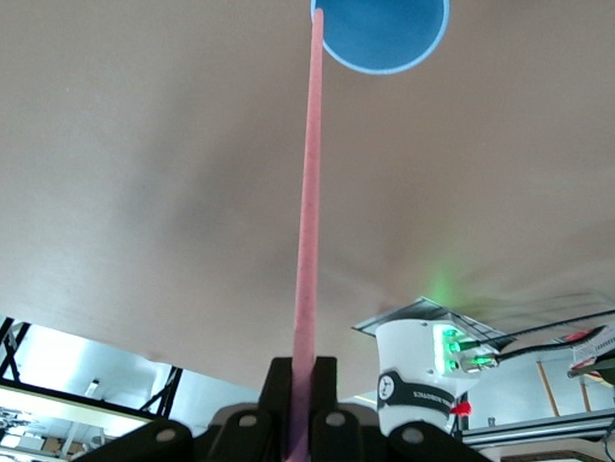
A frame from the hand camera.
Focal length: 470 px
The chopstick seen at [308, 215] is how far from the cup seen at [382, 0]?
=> The chopstick seen at [308, 215] lies at a distance from the cup seen at [382, 0] of about 20 centimeters.
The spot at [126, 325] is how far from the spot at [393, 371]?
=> The spot at [126, 325] lies at a distance from the spot at [393, 371] of about 60 centimeters.
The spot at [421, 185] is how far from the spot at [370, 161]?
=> The spot at [421, 185] lies at a distance from the spot at [370, 161] of about 7 centimeters.
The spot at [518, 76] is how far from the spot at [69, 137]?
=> The spot at [518, 76] lies at a distance from the spot at [69, 137] of about 49 centimeters.
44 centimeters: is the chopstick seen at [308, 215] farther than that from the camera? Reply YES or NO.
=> NO
